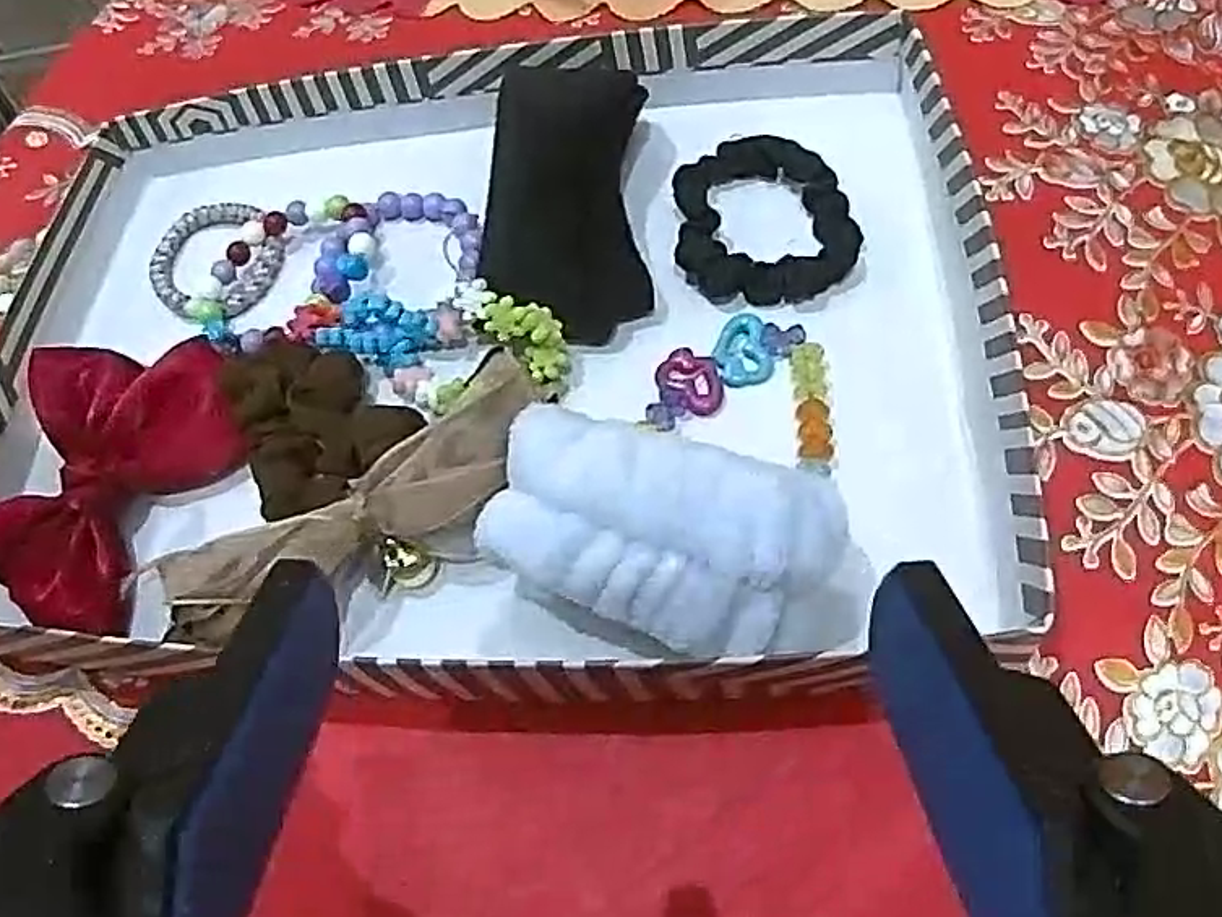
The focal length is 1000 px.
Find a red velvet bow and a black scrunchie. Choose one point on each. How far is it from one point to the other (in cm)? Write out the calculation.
Red velvet bow: at (133, 430), depth ≈ 29.7 cm
Black scrunchie: at (719, 276), depth ≈ 30.3 cm
Offset in the image plane ≈ 19.2 cm
Depth offset = 30.3 − 29.7 = 0.6 cm
Distance = √(offset in the image plane² + depth offset²) = √(19.2² + 0.6²) = 19.2 cm
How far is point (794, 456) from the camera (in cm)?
27.0
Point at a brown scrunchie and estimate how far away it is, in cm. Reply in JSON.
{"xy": [314, 437], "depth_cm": 28.3}
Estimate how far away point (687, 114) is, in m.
0.363
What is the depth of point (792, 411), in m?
0.278
